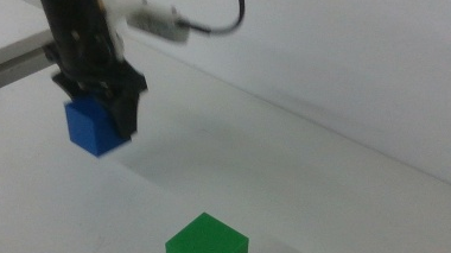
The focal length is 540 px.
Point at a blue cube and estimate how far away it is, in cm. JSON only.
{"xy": [94, 136], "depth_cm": 58.0}
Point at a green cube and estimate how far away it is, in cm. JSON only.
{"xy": [207, 250], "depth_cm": 44.0}
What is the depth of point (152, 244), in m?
0.584
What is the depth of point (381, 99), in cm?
66.4
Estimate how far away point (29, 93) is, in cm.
78.4
